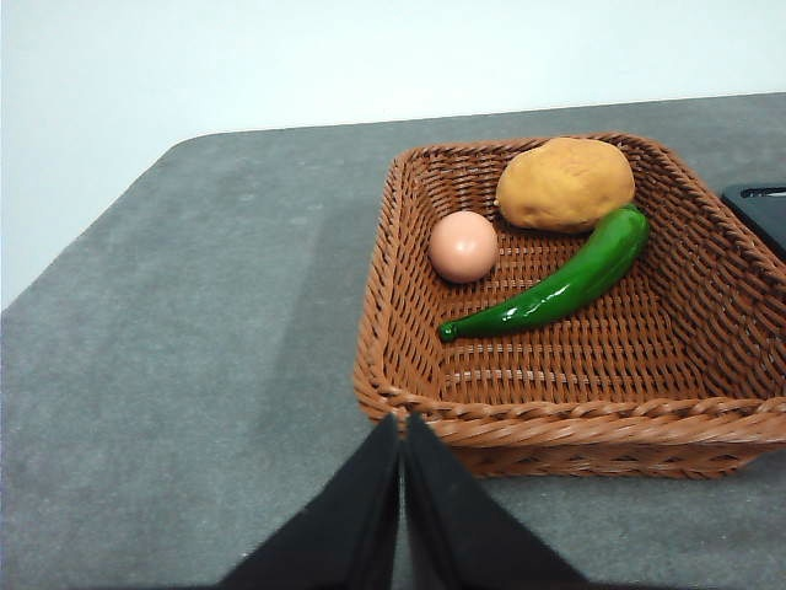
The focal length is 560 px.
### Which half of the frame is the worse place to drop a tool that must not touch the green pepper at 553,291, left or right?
Right

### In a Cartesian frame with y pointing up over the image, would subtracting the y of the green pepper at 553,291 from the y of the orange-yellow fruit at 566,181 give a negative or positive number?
Positive

